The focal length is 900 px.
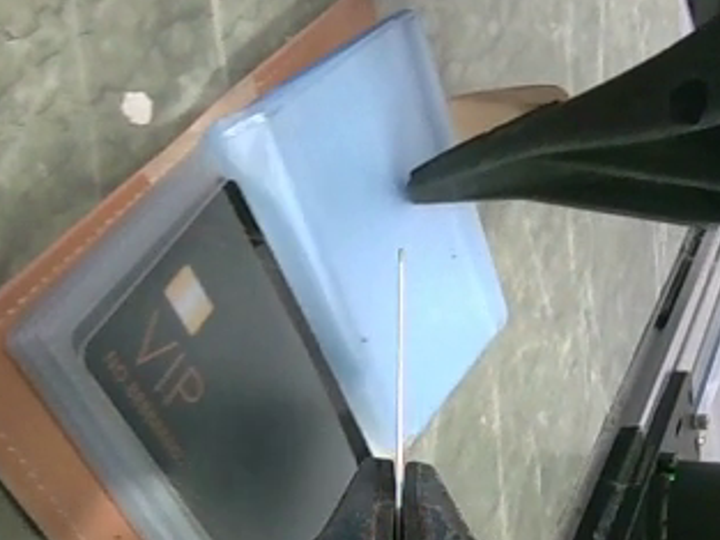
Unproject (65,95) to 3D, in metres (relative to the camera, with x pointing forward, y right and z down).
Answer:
(0.166, -0.052, -0.031)

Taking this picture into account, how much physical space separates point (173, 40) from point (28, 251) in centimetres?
5.8

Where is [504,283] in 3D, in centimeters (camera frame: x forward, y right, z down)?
(32.7, 5.3, 0.5)

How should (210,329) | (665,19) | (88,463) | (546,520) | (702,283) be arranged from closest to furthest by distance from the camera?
(88,463)
(210,329)
(546,520)
(665,19)
(702,283)

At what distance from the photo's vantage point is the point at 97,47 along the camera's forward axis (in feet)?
0.57

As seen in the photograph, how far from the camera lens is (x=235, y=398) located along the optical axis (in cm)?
17.8

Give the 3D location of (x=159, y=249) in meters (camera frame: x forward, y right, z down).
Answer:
(0.164, -0.036, -0.003)

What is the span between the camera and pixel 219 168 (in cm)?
18.3

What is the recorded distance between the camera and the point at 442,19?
294 millimetres

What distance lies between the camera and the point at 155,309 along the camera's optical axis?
161 mm

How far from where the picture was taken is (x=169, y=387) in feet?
0.53

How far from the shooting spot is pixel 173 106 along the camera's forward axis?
189 mm

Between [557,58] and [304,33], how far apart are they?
0.19 meters

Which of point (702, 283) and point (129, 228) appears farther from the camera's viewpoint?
point (702, 283)

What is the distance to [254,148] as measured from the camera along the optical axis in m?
0.19

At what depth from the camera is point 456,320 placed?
10.23 inches

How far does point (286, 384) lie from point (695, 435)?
0.42 m

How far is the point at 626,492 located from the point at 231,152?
0.32 metres

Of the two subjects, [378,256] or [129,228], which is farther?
[378,256]

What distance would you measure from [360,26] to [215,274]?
0.10 m

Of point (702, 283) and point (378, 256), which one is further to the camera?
point (702, 283)

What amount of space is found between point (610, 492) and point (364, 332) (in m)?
0.24

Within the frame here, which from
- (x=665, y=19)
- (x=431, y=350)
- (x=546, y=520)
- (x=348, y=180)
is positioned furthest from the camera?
(x=665, y=19)
